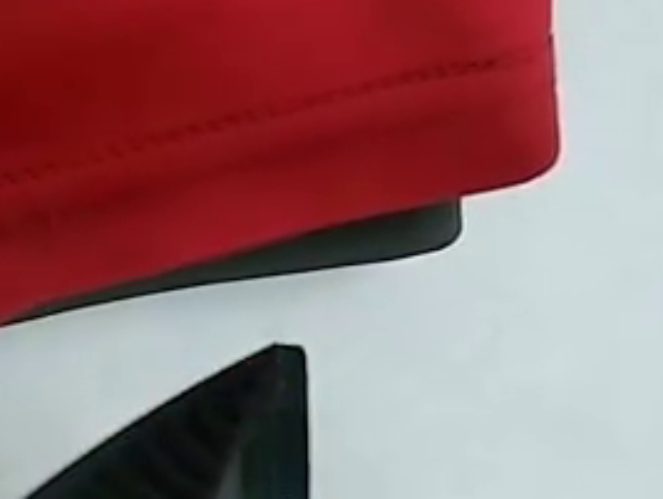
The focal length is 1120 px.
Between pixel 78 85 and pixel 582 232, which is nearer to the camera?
pixel 78 85

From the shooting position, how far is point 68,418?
0.187 meters

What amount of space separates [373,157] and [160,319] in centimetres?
6.0

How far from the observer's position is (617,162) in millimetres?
193

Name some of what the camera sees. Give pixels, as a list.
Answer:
- dark shirt [291, 251]

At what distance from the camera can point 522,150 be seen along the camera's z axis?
0.142 m

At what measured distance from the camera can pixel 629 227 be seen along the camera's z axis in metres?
0.196

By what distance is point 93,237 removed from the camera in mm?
139

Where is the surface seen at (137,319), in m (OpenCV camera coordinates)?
(-0.032, 0.011, 0.185)

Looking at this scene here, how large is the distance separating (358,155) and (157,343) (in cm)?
6.2

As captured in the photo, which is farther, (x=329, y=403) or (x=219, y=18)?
(x=329, y=403)

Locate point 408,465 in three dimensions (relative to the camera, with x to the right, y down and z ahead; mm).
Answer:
(14, 38, 199)

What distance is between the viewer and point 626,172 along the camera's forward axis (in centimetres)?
19.4

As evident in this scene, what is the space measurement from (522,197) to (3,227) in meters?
0.091

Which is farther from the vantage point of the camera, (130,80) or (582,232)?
(582,232)

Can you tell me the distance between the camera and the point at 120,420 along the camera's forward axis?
0.619ft

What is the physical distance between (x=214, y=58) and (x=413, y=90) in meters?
0.025

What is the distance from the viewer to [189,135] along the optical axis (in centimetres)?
13.8
